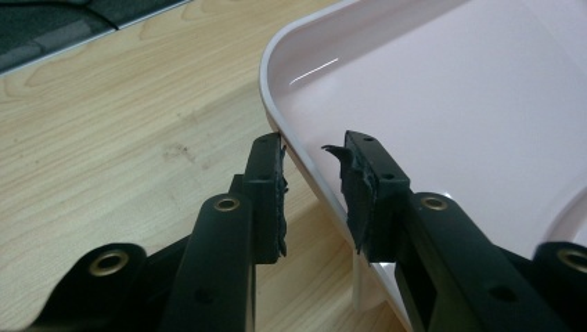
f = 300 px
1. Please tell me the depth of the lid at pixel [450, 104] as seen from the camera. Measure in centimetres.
19.2 centimetres
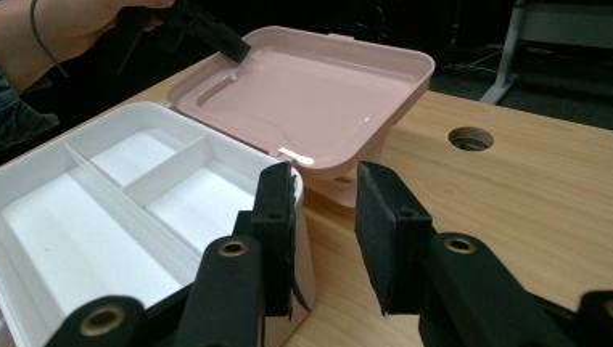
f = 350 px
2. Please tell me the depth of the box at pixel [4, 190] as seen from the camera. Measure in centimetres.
26.0 centimetres
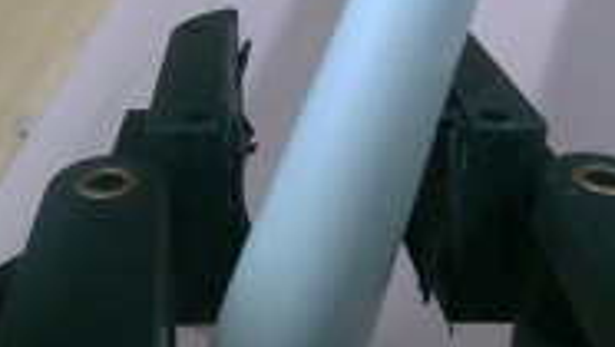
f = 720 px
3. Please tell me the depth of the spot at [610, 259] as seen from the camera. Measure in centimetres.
7.0 centimetres
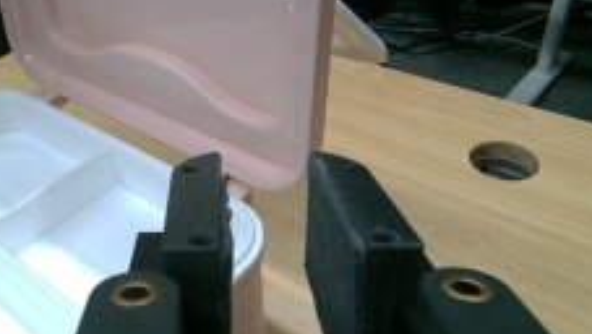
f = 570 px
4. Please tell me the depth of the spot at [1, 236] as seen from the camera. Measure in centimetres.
23.8 centimetres
